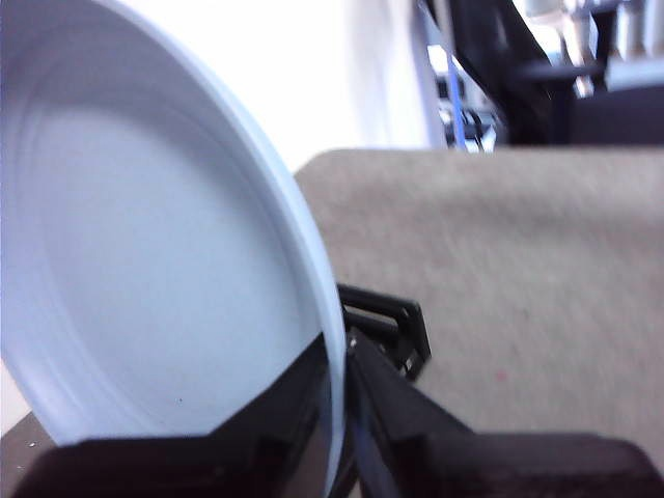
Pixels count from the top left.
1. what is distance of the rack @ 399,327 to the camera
49.3 cm
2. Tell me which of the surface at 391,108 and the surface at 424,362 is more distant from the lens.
the surface at 391,108
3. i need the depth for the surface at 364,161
93.8 cm
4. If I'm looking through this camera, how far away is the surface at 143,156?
14.6 cm
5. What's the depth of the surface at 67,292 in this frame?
18.5 cm
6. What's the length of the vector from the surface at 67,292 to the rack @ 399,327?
35.7 cm
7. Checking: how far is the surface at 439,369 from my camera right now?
50.2 cm
